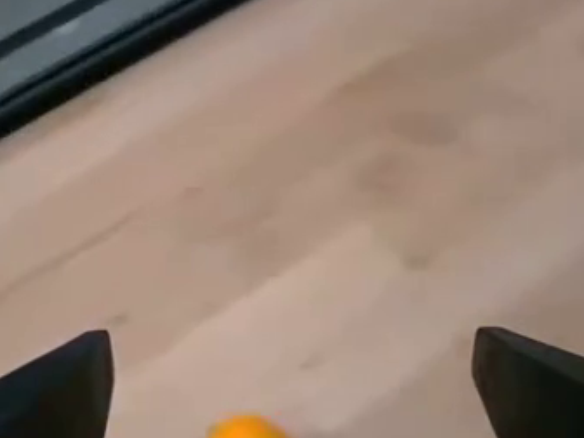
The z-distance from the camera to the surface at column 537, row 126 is 0.397 metres.
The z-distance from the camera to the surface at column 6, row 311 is 0.337 metres.
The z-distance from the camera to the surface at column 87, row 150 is 0.395 metres.
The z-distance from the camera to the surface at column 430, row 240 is 0.358 metres.
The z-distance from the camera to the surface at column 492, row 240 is 0.357 metres.
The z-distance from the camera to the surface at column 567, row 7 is 0.447 metres.
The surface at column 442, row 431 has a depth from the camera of 0.303 metres.
